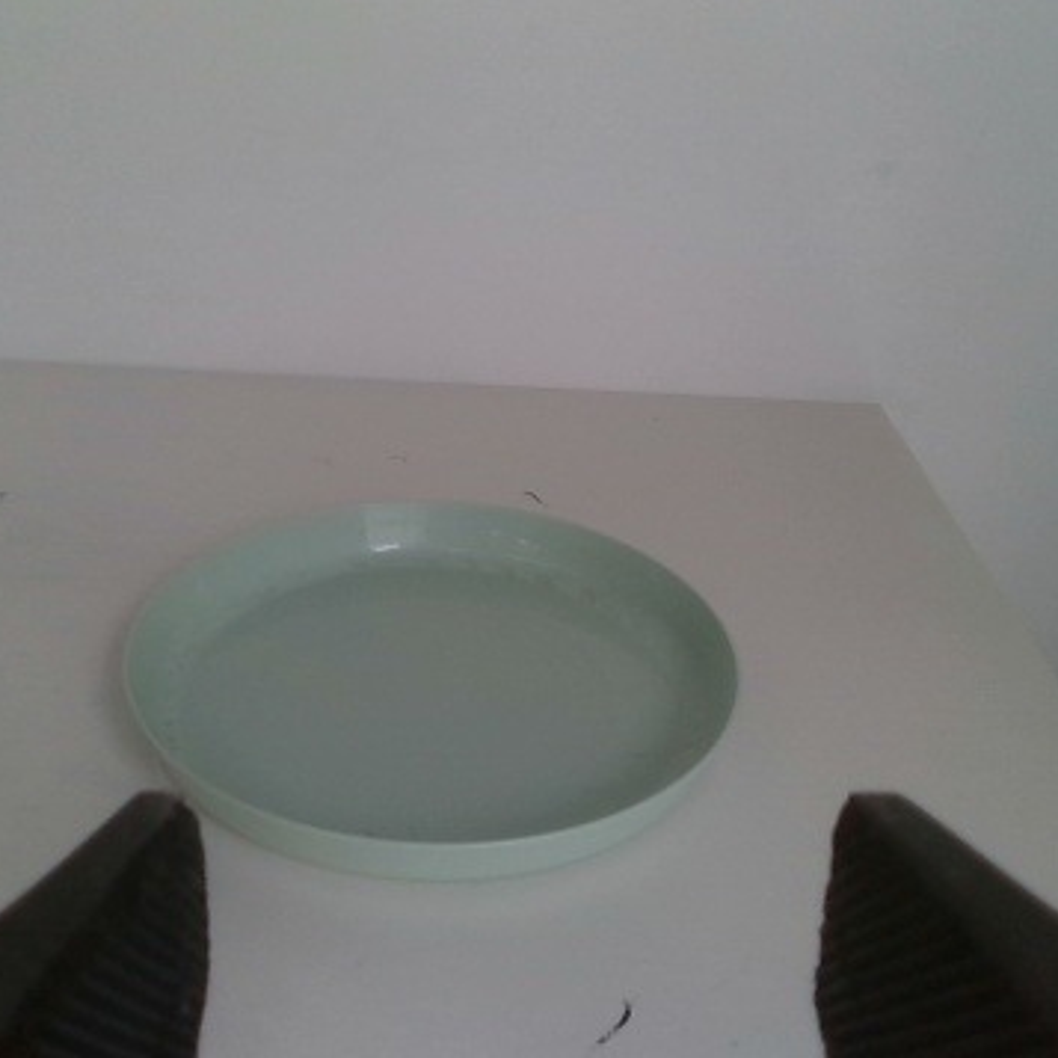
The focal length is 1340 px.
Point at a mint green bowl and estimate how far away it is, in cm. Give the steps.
Location: (431, 677)
Edges: (128, 691), (733, 691)
Span in the image = 733 - 128 = 605 px
Real span ≈ 18.0 cm
Distance = focal length × real span / span in the image = 1340 × 18.0 / 605 = 39.9 cm
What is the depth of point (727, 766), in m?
0.398
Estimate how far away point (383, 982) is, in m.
0.318
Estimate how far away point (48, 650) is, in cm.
43.6
